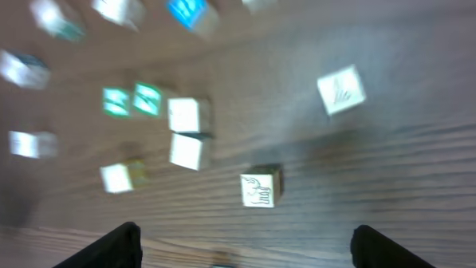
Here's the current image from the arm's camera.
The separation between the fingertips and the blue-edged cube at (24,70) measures 39.6cm.
